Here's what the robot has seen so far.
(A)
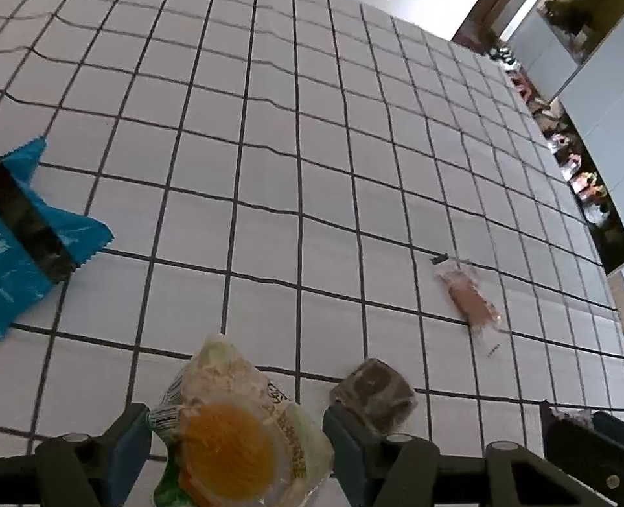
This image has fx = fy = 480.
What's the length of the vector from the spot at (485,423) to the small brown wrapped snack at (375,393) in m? 0.093 metres
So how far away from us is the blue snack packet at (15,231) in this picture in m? 0.167 metres
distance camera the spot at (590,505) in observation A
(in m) 0.066 metres
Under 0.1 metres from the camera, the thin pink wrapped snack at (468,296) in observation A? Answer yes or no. no
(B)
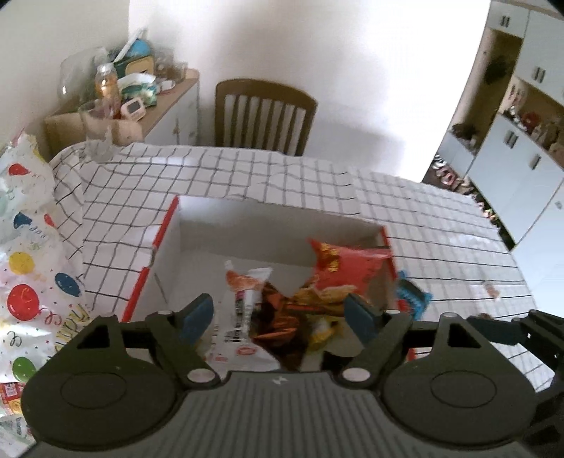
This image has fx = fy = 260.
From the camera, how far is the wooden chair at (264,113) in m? 1.096 metres
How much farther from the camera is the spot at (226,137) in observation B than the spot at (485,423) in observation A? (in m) 0.934 metres
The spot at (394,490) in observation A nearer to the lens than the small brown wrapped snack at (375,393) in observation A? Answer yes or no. yes
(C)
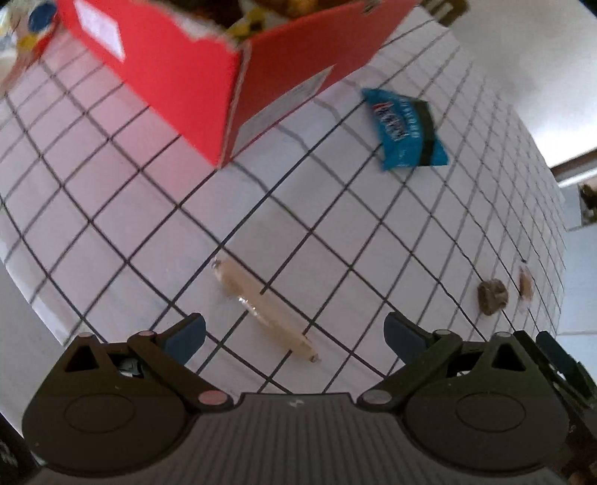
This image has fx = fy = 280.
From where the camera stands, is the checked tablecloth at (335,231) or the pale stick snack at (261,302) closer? the pale stick snack
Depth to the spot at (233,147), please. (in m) 0.155 metres
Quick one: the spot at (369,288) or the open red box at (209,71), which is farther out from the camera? the spot at (369,288)
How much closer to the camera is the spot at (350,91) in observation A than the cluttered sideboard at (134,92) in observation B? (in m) 0.248 metres
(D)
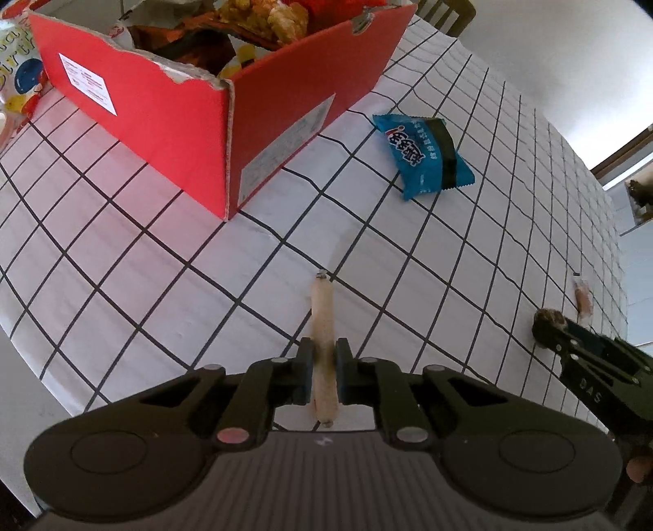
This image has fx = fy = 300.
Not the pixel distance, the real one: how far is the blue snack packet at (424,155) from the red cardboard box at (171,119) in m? 0.173 metres
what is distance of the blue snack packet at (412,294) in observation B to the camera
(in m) 0.349 metres
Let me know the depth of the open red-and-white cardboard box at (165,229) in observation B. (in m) 0.279 metres
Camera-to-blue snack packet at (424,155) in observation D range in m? 0.207 metres
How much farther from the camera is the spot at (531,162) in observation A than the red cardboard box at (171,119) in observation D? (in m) 0.330 metres
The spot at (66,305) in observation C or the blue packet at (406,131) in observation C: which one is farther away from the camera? the blue packet at (406,131) in observation C
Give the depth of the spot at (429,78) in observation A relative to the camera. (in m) 0.439 metres
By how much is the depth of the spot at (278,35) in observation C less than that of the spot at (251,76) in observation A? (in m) 0.248 metres
